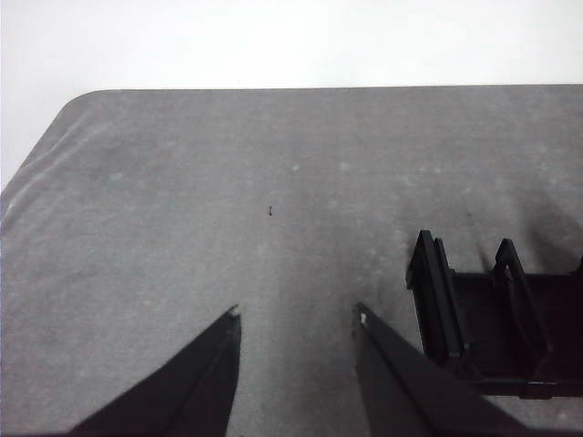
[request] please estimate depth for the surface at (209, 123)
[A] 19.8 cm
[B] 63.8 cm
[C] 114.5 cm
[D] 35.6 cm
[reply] [B] 63.8 cm
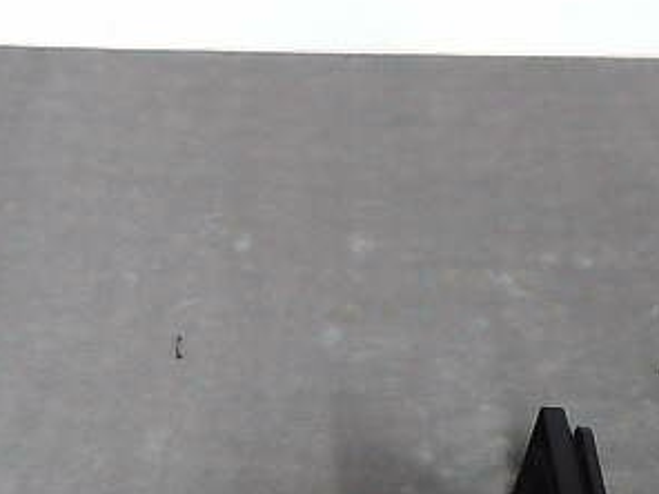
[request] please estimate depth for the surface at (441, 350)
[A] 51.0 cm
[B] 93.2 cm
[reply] [A] 51.0 cm
